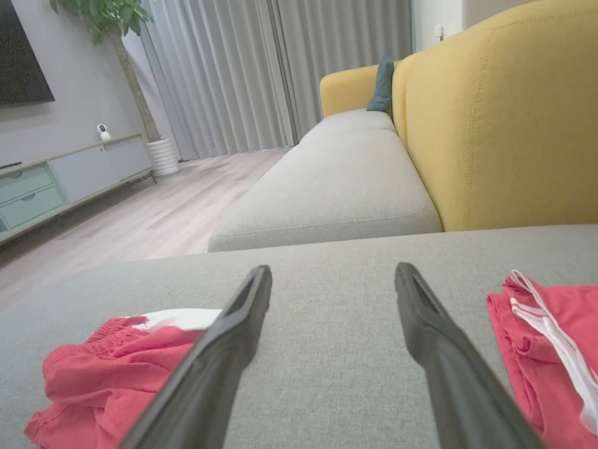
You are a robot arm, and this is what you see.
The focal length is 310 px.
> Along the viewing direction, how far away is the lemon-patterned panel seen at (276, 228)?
lemon-patterned panel not found
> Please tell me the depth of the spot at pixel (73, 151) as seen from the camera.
approximately 244 cm
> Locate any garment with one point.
(104, 373)
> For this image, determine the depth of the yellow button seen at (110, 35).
not in the image
